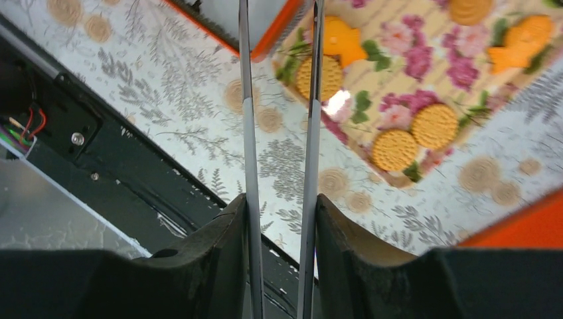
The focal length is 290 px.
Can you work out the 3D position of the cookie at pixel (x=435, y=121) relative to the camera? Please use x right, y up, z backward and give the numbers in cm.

[16.1, 4.4, -30.5]

